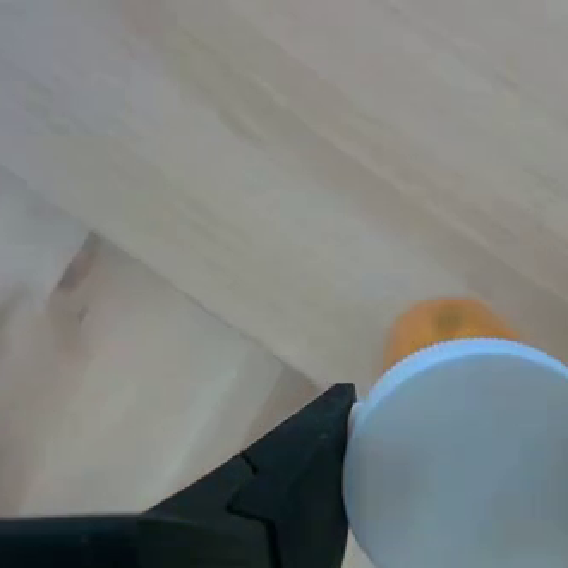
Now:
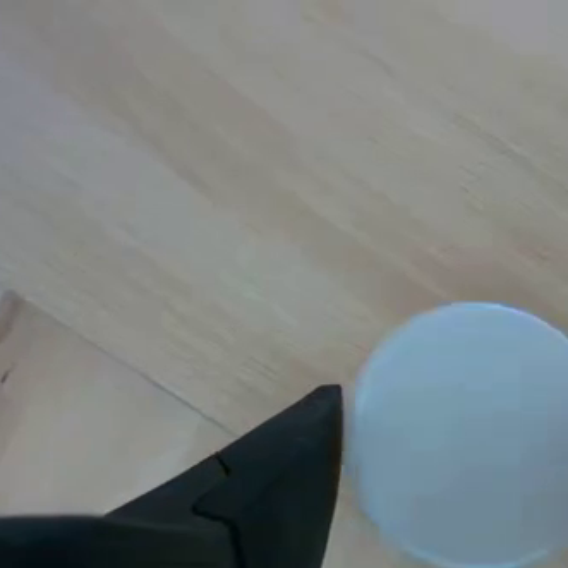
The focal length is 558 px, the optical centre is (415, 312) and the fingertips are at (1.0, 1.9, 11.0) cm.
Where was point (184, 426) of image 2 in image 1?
[236, 354]
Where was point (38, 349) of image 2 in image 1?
[118, 282]
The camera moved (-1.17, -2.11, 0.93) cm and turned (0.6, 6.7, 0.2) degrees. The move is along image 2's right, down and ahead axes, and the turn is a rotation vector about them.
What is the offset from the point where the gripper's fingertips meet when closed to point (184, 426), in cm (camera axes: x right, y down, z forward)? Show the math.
In image 1: (236, 354)
Lens distortion: small
Without the rotation = (236, 354) rotated by (-0.6, -6.7, -0.2) degrees = (161, 363)
Shift in y = 363 - 426 = -63 px
Pixels from centre = 363 - 312 = 51 px
Depth = (focal length × move down - pixels from centre × move ahead) / shift = (558 × (-2.11) - 51 × 0.93) / (-63) = (-1177.38 - 47.43) / (-63) = -1224.81 / (-63) = 19.4 cm
Right of the camera = (x - centre x) × depth / focal length = (184 - 415) × 19.4 / 558 = -8.0 cm
Down from the camera = (y - centre y) × depth / focal length = (426 - 312) × 19.4 / 558 = 4.0 cm
From the fingertips = (right, down, depth) - fingertips = (-8.0, 4.0, 19.4) - (1.0, 1.9, 11.0) = (-9.0, 2.1, 8.4) cm
Would closing now pinch that exact spot? no
